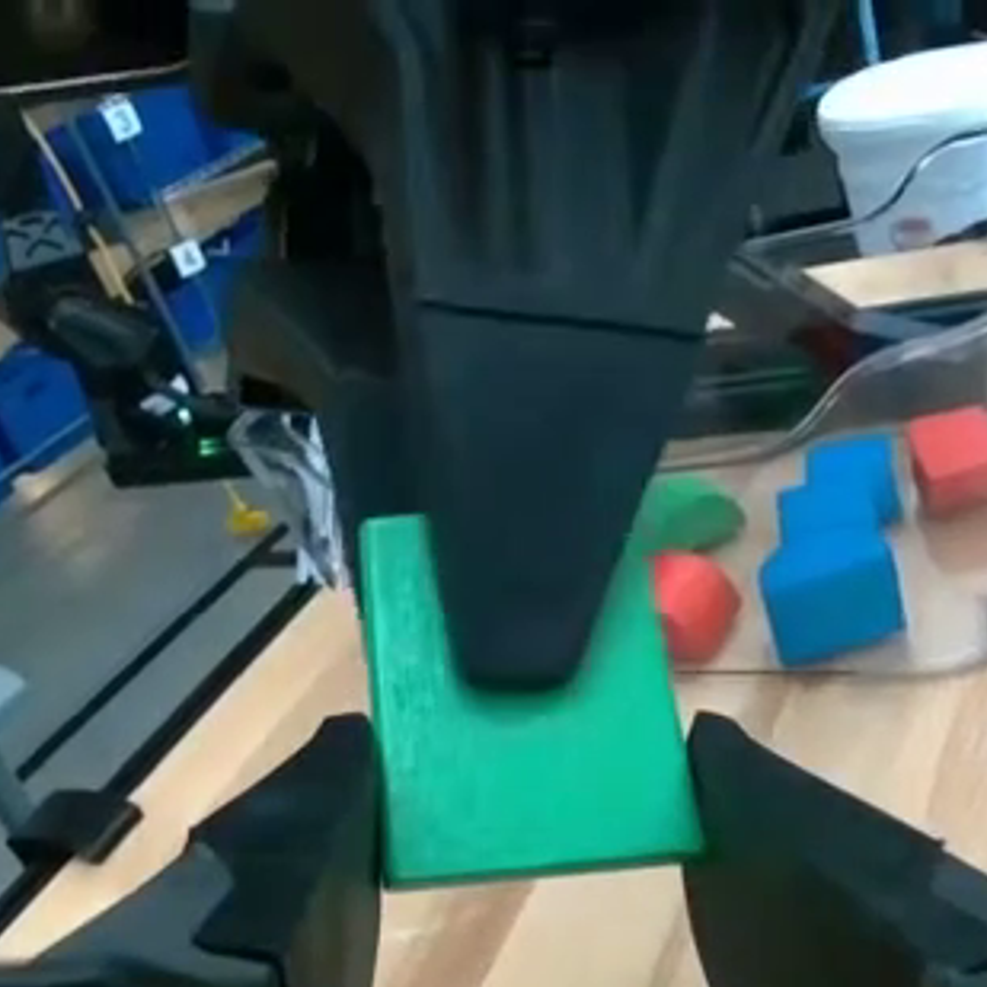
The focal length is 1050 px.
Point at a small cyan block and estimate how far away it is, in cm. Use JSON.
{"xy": [832, 576], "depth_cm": 30.0}
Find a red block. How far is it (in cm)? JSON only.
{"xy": [959, 445], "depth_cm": 33.5}
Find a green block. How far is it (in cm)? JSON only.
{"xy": [531, 780], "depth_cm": 9.6}
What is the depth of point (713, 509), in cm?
38.1
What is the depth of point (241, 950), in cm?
6.0
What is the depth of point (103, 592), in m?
2.632
